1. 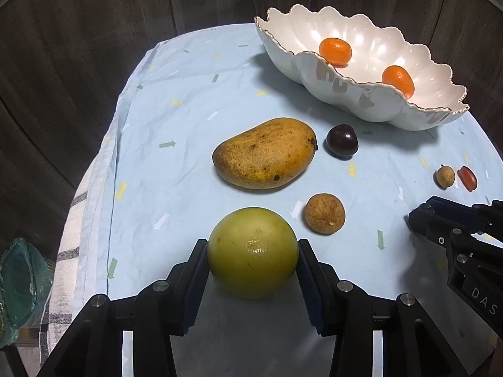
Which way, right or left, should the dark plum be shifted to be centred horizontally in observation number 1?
left

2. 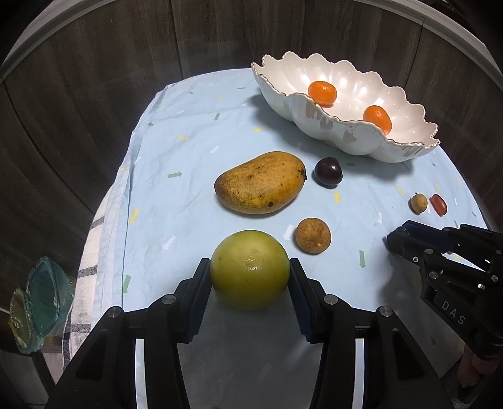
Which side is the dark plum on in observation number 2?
right

